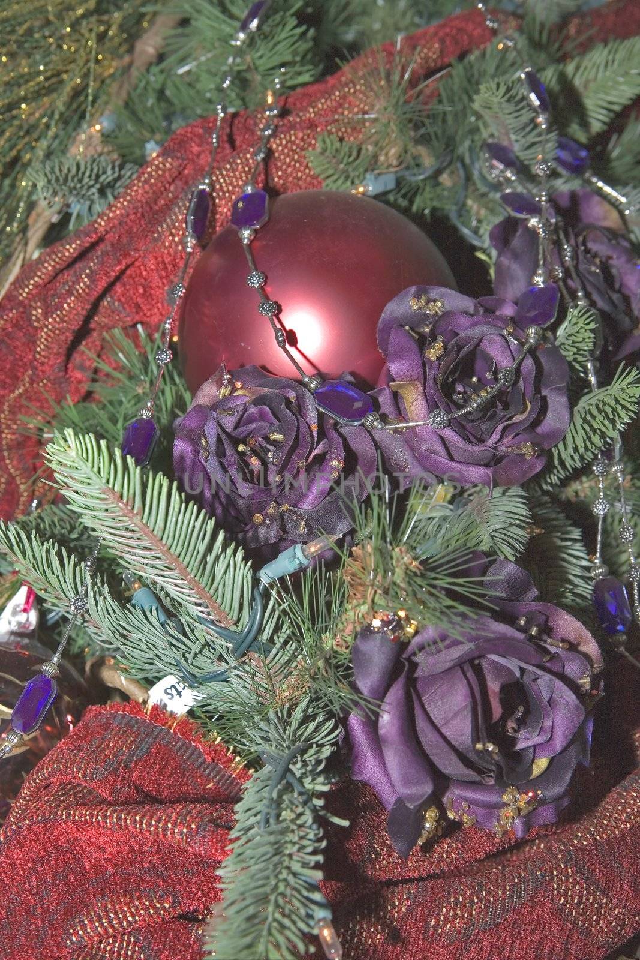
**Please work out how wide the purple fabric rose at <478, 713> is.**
Roughly 3.5 inches.

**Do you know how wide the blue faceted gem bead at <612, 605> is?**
Roughly 0.5 inches.

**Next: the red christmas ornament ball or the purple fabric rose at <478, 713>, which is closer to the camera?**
The purple fabric rose.

